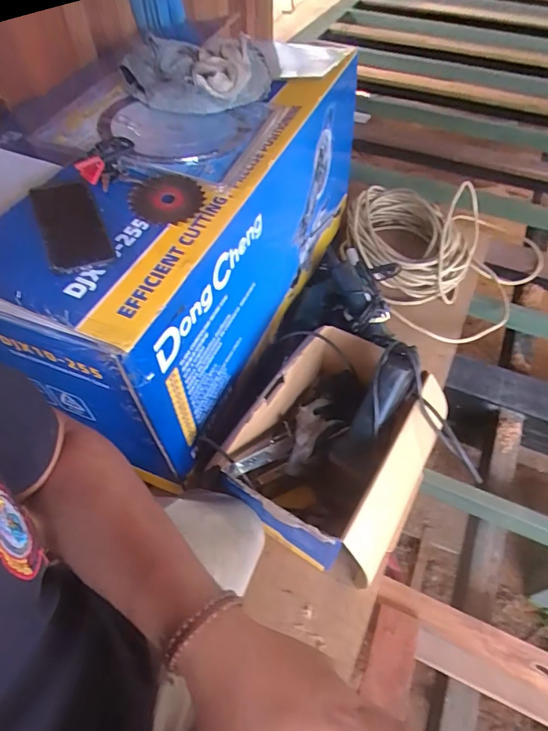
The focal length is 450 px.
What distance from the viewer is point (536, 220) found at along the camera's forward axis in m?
1.623

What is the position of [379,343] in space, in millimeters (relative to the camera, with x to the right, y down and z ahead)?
(201, -41, 847)

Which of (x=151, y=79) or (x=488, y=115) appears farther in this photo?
(x=488, y=115)

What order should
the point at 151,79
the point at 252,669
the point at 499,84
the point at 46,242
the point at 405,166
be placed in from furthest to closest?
1. the point at 499,84
2. the point at 405,166
3. the point at 151,79
4. the point at 46,242
5. the point at 252,669

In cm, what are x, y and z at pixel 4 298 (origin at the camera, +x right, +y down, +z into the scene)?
(-30.2, -7.5, 50.0)

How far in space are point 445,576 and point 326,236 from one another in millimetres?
1244

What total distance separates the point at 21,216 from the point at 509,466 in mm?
997

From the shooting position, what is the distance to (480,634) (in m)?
0.700

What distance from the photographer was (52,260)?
0.528m

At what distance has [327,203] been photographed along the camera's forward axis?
1097mm

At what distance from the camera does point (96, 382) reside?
21.61 inches

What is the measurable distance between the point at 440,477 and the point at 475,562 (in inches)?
6.85

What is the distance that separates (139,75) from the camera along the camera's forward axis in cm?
77.6

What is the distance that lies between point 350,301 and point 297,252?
16.0cm

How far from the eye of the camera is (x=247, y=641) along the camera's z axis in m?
0.271

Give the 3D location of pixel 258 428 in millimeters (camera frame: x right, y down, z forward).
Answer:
(-26, 106, 757)

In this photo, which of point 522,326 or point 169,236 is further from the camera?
point 522,326

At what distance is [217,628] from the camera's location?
0.269 meters

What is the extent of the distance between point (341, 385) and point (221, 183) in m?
0.454

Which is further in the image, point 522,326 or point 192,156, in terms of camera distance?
point 522,326

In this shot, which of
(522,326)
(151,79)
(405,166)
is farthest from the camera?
(405,166)

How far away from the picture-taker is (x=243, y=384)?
35.31 inches

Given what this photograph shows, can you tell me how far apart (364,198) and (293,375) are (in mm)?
699
